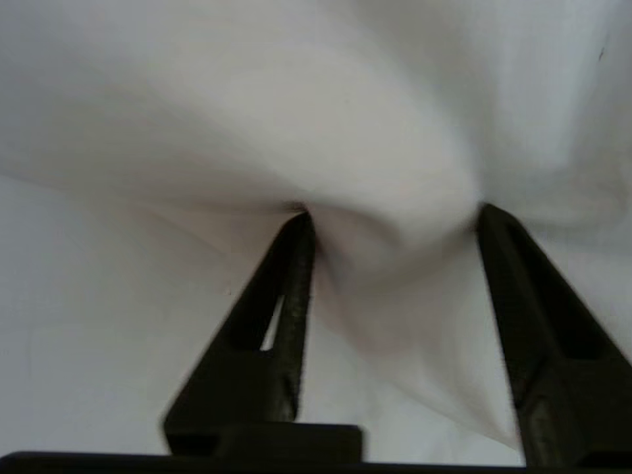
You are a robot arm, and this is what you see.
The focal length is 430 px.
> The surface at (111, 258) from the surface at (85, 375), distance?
Best guess: 3.8 centimeters.
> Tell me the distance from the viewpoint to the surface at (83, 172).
Roughly 14.0 centimeters.
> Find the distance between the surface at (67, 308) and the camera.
14.2 centimeters or so.
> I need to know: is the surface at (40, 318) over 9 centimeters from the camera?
Yes.
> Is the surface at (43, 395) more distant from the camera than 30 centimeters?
No.
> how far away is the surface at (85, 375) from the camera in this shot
About 14.3 centimeters from the camera.
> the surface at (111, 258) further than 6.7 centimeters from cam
Yes.
